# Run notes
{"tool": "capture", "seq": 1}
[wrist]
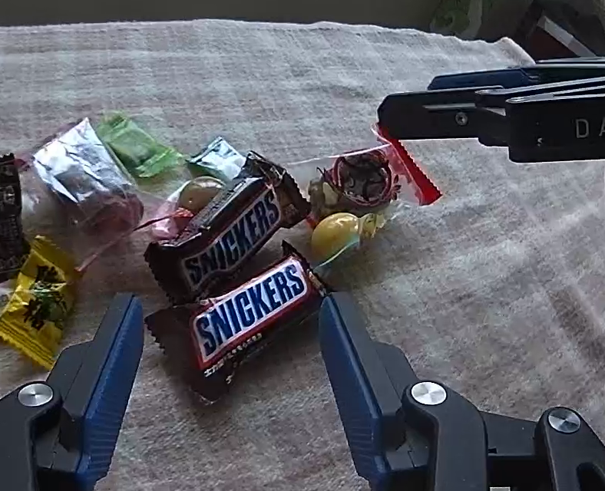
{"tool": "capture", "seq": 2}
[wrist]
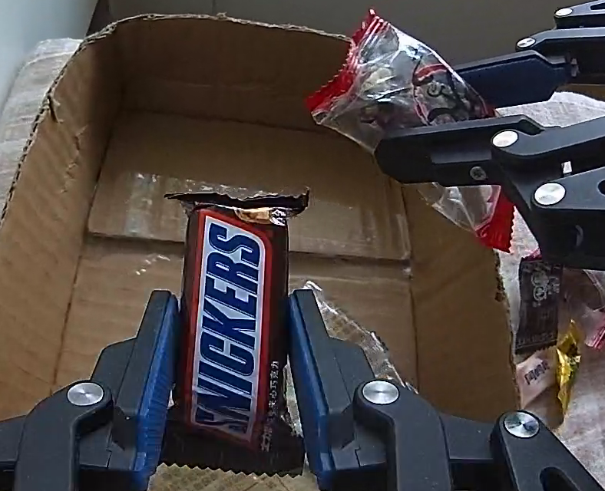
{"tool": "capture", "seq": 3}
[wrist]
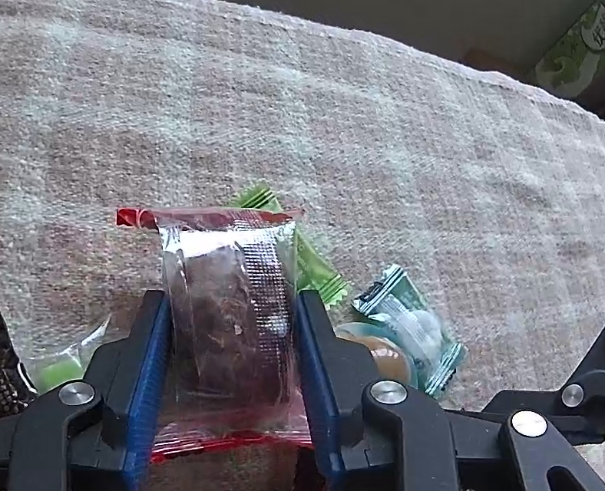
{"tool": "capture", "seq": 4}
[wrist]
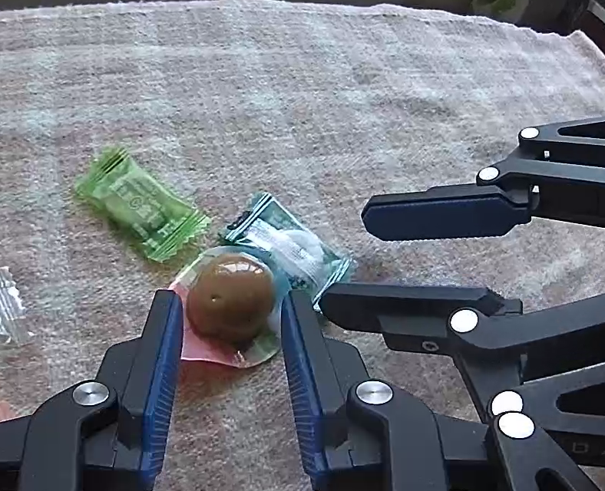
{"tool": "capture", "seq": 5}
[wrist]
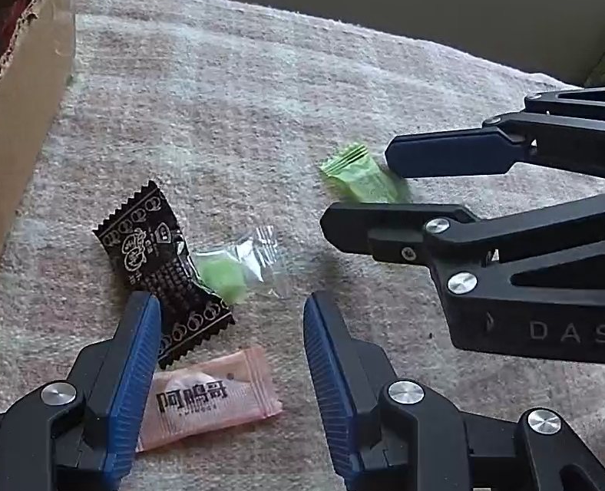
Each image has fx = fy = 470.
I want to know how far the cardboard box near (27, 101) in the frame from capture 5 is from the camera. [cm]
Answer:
11.5 centimetres
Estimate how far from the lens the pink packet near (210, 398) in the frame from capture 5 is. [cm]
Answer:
12.9 centimetres
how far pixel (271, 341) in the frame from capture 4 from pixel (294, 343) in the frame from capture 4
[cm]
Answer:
5.0 centimetres
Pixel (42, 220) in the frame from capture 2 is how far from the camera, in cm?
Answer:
15.8 centimetres
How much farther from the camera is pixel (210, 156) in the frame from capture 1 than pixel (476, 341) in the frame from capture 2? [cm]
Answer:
7.0 centimetres
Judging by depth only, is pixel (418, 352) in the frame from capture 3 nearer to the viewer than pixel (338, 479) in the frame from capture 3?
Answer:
no
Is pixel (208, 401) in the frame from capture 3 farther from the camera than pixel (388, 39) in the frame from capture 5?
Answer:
no
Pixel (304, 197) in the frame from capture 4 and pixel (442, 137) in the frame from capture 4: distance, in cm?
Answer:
9.4 centimetres
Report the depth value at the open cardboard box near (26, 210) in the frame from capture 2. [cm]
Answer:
14.4 centimetres
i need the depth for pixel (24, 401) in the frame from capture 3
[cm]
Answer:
9.0 centimetres
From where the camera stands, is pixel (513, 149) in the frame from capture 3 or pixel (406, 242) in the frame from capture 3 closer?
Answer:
pixel (406, 242) in the frame from capture 3
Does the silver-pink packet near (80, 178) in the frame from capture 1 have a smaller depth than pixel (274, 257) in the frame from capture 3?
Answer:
no
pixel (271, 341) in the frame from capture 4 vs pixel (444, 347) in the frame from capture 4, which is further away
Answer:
pixel (271, 341) in the frame from capture 4
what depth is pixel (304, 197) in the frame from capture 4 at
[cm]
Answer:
18.5 centimetres
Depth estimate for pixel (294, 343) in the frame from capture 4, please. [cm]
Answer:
10.1 centimetres
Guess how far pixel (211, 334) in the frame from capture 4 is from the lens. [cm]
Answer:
14.0 centimetres
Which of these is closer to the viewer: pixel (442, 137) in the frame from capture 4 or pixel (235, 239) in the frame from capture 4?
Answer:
pixel (235, 239) in the frame from capture 4
